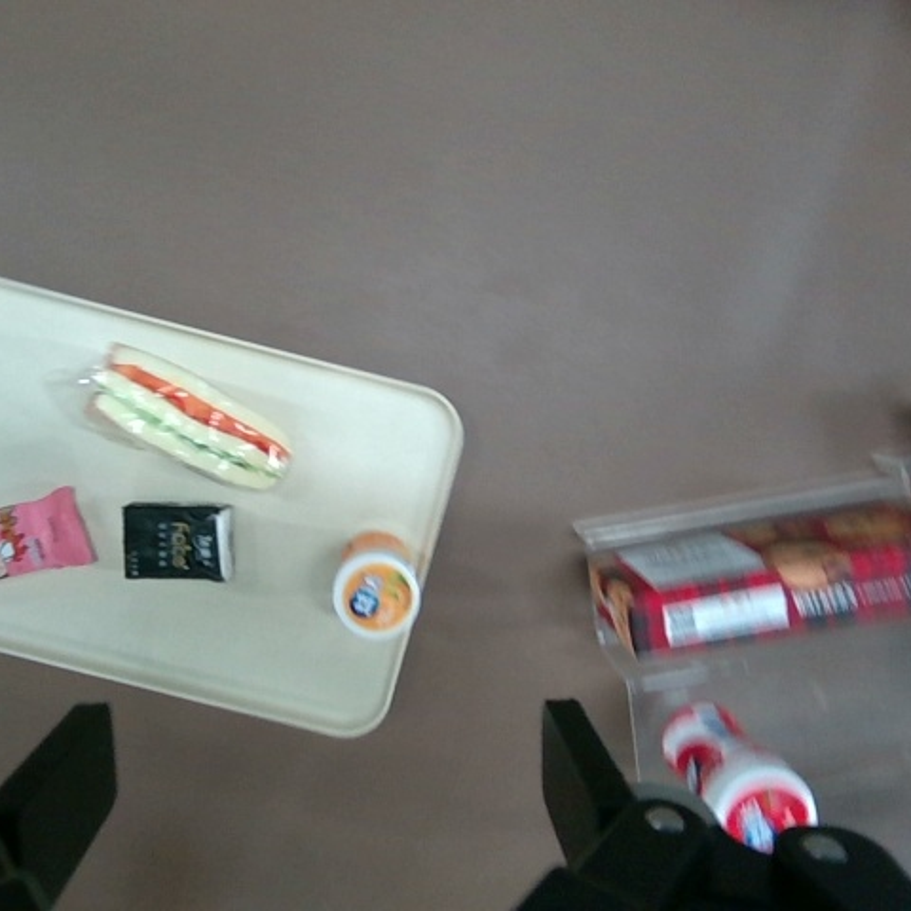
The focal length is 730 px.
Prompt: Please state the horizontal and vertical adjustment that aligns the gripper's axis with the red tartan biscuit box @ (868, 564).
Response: 11.6 in right and 1.8 in down.

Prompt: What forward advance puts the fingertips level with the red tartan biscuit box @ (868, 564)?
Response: 10.6 in.

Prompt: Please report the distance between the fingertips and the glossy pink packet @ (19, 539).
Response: 16.6 in.

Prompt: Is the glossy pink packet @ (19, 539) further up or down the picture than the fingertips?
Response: Up.

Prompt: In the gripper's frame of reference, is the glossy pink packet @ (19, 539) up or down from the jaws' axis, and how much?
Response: 1.9 in down.

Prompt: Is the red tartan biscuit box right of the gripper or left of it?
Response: Right.

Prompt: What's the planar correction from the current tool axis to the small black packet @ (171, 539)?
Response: 5.4 in left and 2.0 in down.

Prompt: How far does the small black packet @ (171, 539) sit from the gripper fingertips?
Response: 15.0 in.

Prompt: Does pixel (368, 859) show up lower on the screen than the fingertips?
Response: Yes.

